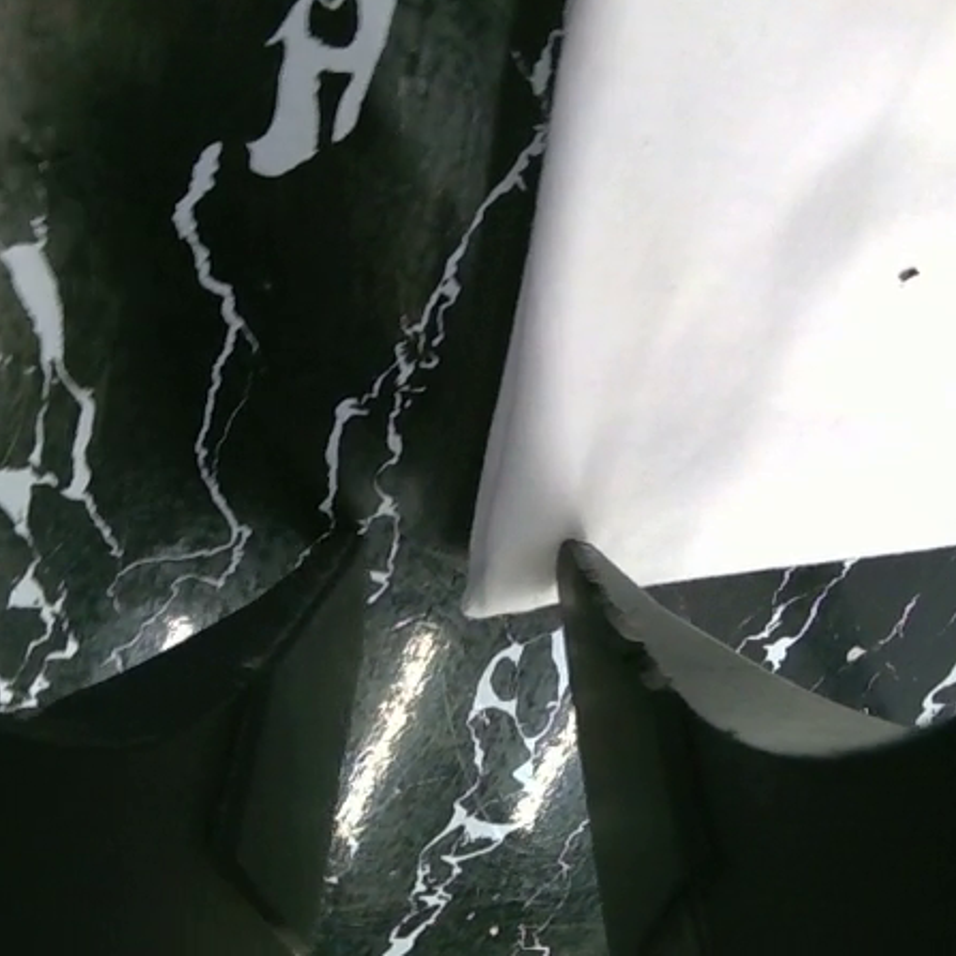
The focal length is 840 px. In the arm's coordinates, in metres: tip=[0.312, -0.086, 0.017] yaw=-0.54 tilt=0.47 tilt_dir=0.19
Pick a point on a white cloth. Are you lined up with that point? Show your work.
White cloth: at (805, 116)
Going straight down, the gripper lands at: (458, 558)
Error right in the picture ≈ 0.049 m
Error up in the picture ≈ 0.074 m
Picture right, in the arm's axes = (cos(yaw), sin(yaw)) = (cos(-0.54), sin(-0.54)) = (0.858, -0.514)
Picture up, in the arm's axes = (-sin(yaw), cos(yaw)) = (0.514, 0.858)
Move = error right * picture right + error up * picture up = 0.049 * (0.858, -0.514) + 0.074 * (0.514, 0.858) = (0.080, 0.038) m
New position = tip + move = (0.312, -0.086) + (0.080, 0.038) = (0.392, -0.048) m
Length of the move = sqrt(0.080^2 + 0.038^2) = 0.089 m
Lined up (within 0.02 m)? 0.089 >= 0.02, so no
